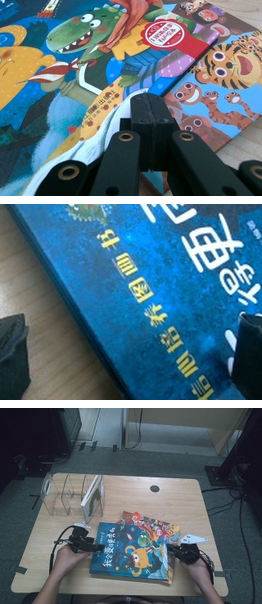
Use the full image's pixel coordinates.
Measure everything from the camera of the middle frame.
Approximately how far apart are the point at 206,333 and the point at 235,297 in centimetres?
2.5

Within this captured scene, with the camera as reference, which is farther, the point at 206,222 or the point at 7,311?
the point at 206,222

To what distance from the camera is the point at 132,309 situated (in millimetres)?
94

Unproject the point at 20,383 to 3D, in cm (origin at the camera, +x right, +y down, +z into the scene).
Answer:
(-3.0, 2.2, 7.8)

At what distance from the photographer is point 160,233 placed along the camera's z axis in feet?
0.357

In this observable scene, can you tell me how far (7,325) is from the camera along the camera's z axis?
78 mm

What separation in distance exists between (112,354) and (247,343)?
40 millimetres

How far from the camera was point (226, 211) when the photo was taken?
0.138 meters

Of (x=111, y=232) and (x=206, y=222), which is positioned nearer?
(x=111, y=232)

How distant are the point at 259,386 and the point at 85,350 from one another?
60 mm

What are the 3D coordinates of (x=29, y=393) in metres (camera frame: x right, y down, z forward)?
(-0.034, 0.031, 0.098)

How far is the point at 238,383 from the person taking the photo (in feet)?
0.321

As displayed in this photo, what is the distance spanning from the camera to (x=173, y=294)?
10.3 centimetres

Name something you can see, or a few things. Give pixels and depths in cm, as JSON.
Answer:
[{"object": "blue cover", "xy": [195, 267], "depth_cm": 11.3}]

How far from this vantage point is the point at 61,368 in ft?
0.349

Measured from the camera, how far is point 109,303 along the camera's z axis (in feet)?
0.297

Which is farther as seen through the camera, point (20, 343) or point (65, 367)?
point (65, 367)

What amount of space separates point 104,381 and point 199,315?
4.2 cm
